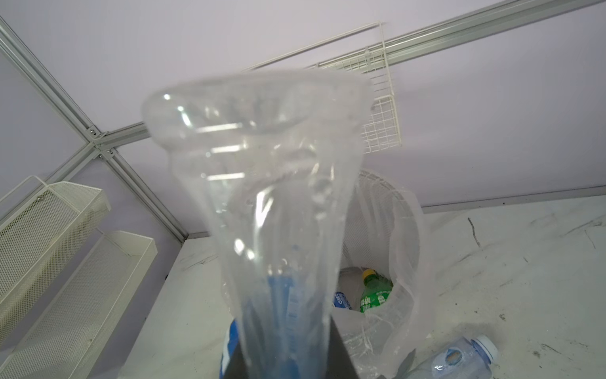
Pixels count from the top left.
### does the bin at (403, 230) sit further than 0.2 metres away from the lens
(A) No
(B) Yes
(B) Yes

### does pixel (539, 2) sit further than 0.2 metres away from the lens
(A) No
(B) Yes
(B) Yes

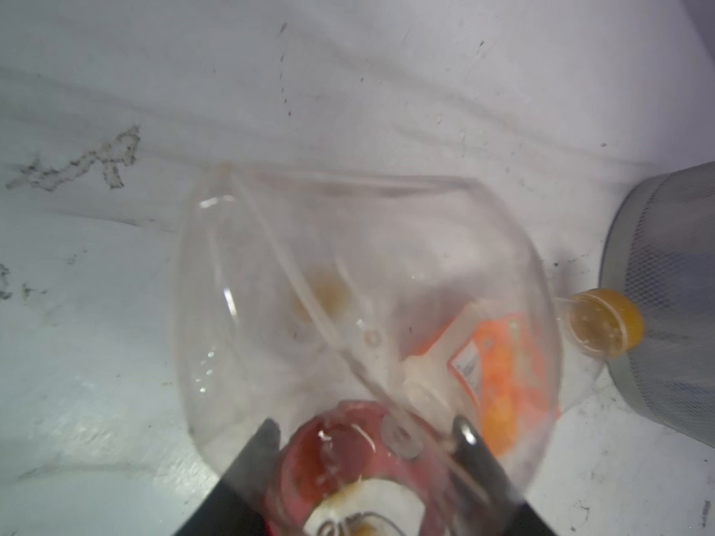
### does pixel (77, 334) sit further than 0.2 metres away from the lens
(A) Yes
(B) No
(B) No

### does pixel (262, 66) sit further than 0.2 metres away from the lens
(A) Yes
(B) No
(B) No

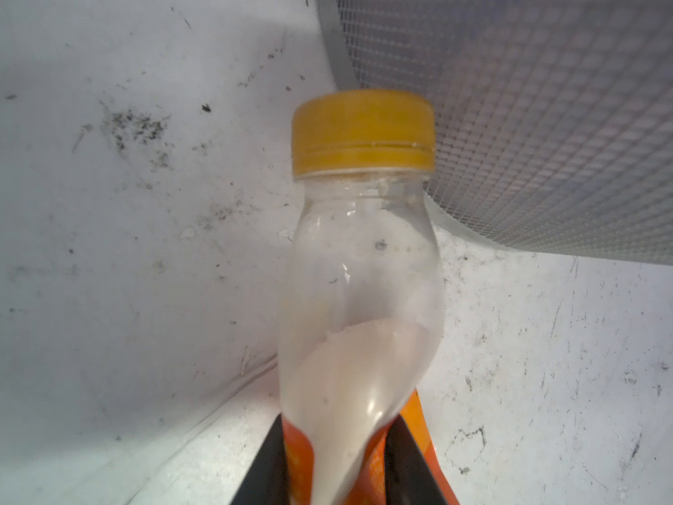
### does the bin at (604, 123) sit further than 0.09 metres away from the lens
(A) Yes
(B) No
(B) No

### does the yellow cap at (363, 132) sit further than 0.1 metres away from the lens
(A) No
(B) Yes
(A) No

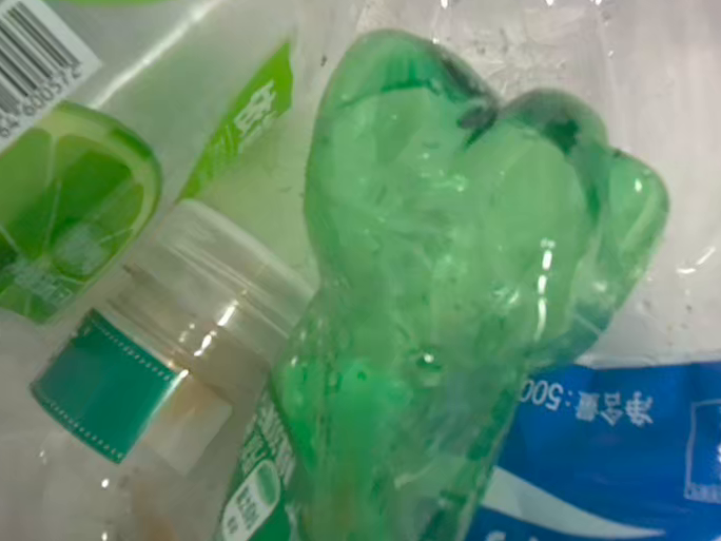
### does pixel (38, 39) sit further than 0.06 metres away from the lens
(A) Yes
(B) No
(A) Yes

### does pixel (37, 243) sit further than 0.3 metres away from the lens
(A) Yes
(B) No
(B) No

